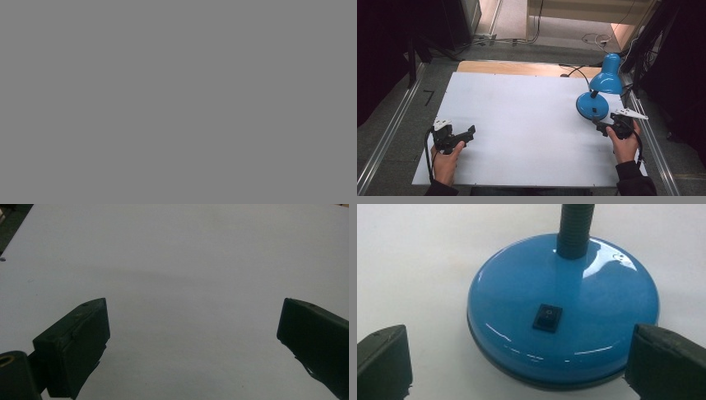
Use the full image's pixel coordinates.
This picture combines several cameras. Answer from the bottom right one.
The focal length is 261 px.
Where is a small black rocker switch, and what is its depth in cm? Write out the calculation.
Location: (547, 318)
Opposite edges: (536, 315), (558, 320)
Span in the image = √((558 - 536)² + (320 - 315)²) = 23 px
Real span ≈ 1.5 cm
Distance = focal length · real span / span in the image = 261 · 1.5 / 23 = 17.0 cm
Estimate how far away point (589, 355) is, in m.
0.158
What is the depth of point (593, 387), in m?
0.167
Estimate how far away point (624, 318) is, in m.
0.169
